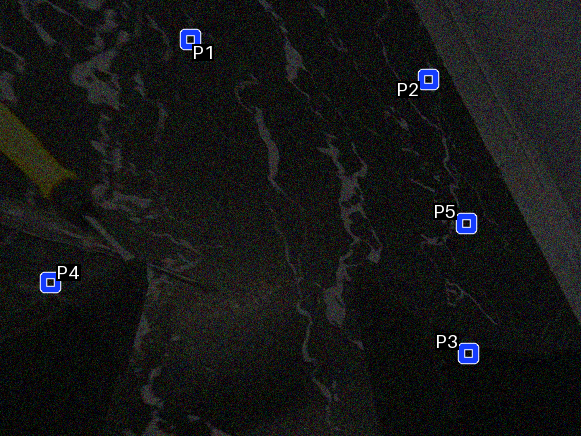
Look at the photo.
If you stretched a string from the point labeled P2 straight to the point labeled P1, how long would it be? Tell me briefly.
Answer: Somewhere around 6.6 inches.
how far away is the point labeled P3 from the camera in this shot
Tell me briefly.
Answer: 2.6 inches.
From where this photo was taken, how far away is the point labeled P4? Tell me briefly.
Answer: 7.5 inches, roughly.
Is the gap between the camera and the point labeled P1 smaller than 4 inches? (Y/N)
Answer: N
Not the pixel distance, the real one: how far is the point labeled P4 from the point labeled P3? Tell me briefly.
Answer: Best guess: 7.7 inches.
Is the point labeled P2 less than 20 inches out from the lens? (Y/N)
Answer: Y
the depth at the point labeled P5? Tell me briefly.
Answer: The depth is 9.9 inches.
